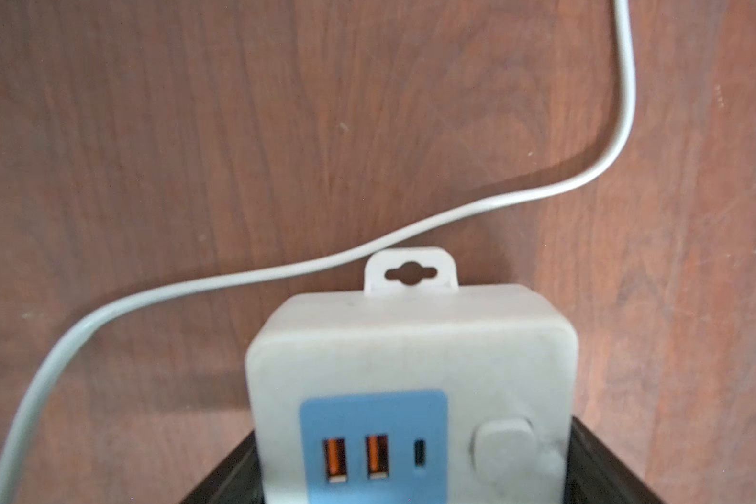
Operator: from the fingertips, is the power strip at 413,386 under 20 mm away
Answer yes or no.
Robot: no
